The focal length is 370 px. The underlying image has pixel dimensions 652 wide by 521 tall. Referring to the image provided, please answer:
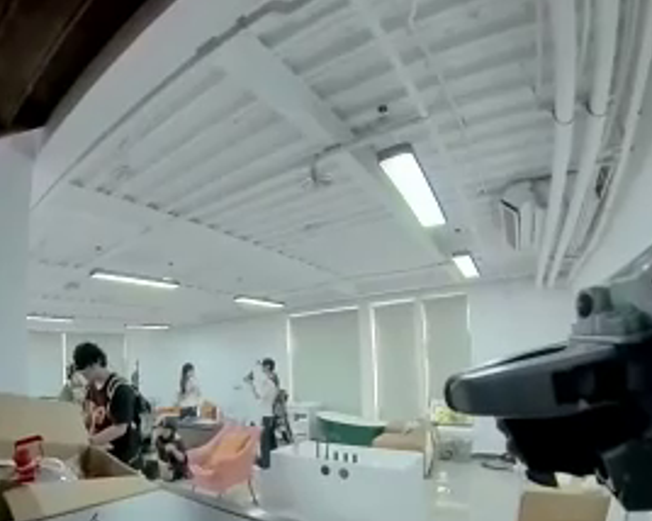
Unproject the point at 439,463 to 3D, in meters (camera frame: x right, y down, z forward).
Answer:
(1.900, 2.913, 5.251)

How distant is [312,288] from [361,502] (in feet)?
12.537

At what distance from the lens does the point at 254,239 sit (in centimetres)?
422.8

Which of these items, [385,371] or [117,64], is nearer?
[117,64]

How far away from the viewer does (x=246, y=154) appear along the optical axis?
101.30 inches

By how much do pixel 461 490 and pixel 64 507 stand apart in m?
4.636

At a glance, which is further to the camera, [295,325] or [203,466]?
[295,325]

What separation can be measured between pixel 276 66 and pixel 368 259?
3.743m

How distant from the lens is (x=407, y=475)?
3107 millimetres

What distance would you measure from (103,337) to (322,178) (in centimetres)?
497.7

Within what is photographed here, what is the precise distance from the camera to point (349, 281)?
20.430 feet

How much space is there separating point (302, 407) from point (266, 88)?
5.960 m

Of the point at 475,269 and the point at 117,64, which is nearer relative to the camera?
the point at 117,64

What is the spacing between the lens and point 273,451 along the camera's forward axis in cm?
364.5

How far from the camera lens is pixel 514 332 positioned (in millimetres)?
5956

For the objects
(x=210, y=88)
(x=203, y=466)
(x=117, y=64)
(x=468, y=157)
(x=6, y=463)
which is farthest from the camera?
(x=203, y=466)

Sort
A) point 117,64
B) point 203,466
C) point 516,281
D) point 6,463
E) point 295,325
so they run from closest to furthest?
point 6,463
point 117,64
point 203,466
point 516,281
point 295,325

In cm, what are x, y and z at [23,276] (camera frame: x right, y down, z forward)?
(-146.4, -0.5, 141.8)

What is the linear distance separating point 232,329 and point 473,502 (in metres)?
4.898

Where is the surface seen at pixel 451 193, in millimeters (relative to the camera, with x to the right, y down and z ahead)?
(1098, -596, 3470)

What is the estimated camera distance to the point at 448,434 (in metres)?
5.563

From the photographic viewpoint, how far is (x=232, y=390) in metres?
6.278

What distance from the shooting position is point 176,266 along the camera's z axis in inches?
182.25
